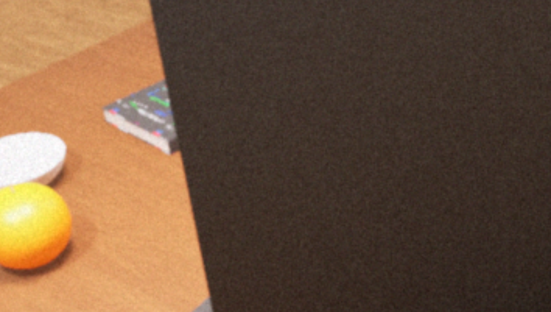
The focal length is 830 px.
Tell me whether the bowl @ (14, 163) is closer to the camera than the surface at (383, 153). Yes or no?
no
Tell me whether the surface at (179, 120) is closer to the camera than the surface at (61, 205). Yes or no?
yes
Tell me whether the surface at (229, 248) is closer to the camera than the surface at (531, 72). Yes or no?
no
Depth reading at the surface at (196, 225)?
Its depth is about 20.5 inches.
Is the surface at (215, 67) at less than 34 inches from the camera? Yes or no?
yes
